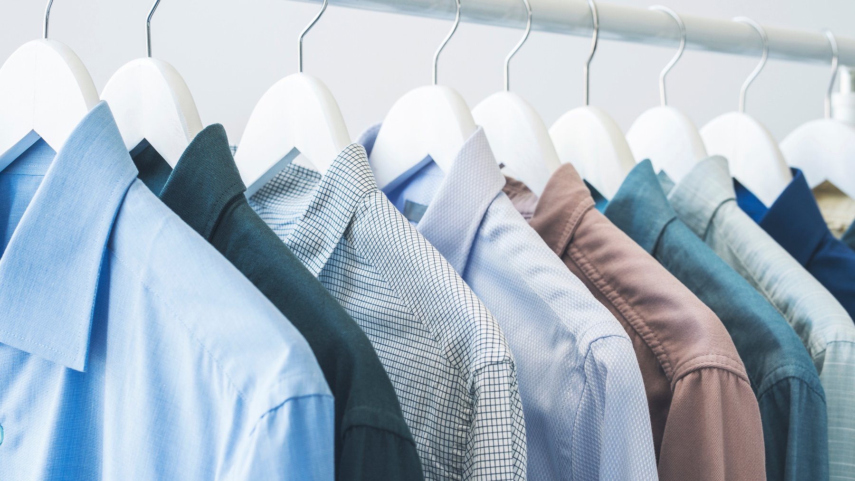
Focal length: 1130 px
| the white wooden hanger at (750, 142) range from camera | 36.5 inches |
| closer to viewer the shirt collar at (457, 197) vs the surface at (76, 268) | the surface at (76, 268) |
| the surface at (536, 344) camera distance | 26.3 inches |
| the surface at (814, 404) observed depth | 26.9 inches |
| the surface at (845, 377) depth | 28.0 inches |
| range the white wooden hanger at (750, 142) to the shirt collar at (457, 197) | 13.4 inches |
